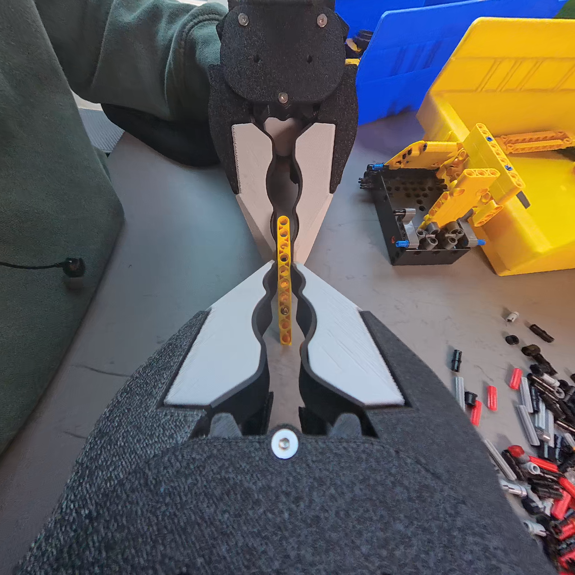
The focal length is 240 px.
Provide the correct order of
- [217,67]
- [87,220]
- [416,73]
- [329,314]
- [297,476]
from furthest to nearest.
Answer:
[416,73]
[87,220]
[217,67]
[329,314]
[297,476]

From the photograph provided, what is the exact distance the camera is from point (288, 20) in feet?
0.44

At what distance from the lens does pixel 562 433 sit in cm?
16.5

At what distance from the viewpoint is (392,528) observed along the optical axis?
4.1 centimetres

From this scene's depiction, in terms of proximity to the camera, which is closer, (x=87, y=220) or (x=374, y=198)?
(x=87, y=220)

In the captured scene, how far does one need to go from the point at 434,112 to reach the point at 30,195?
1.141 feet

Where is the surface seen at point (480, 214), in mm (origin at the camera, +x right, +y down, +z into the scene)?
(152, -57, 190)

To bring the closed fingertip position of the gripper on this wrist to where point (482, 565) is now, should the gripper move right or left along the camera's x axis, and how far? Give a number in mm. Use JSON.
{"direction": "right", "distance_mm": 30}

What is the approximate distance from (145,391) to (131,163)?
0.884ft

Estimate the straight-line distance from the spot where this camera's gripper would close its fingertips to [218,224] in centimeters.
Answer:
10.5

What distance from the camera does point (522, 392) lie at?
0.568 feet

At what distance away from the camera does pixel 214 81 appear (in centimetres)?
14.5

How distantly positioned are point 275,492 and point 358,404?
0.094 ft

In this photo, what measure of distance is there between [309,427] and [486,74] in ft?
1.20

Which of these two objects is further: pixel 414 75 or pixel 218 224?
pixel 414 75

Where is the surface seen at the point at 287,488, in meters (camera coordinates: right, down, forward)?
(0.000, 0.038, 0.045)

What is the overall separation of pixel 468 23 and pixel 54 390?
47.6cm

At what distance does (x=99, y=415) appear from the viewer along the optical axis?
15.3 cm

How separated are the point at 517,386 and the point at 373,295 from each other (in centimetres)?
11.8

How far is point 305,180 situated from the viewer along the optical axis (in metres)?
0.16

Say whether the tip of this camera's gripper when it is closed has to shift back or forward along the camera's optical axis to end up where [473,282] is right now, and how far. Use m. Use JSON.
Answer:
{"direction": "forward", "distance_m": 0.061}

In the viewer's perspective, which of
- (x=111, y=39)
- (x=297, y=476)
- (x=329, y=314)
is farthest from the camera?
(x=111, y=39)

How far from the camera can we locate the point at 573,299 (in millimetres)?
212

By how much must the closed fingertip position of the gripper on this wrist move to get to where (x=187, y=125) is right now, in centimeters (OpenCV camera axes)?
(-10.4, -15.5, 9.9)

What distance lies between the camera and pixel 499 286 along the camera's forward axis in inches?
8.39

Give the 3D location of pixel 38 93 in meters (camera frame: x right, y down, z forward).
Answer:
(-0.169, -0.132, 0.164)

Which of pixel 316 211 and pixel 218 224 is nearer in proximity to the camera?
pixel 316 211
